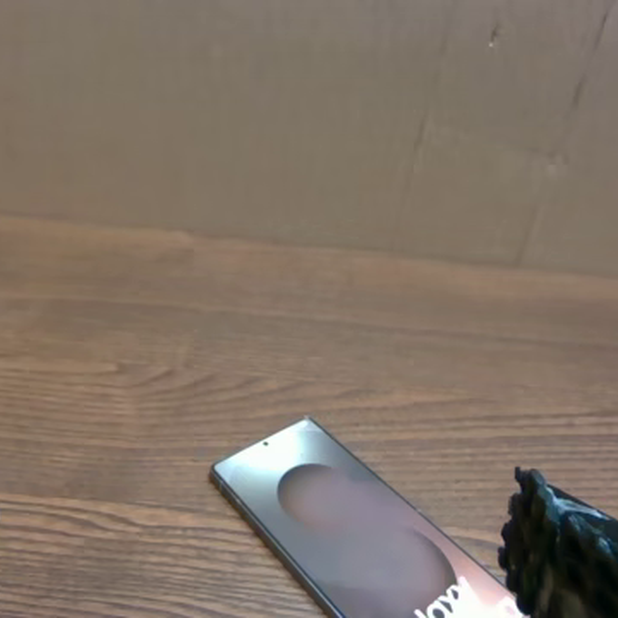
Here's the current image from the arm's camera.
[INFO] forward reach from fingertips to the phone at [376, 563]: 121 millimeters.
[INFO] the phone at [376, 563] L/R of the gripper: Right.
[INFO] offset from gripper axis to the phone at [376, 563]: Right by 63 millimeters and down by 162 millimeters.
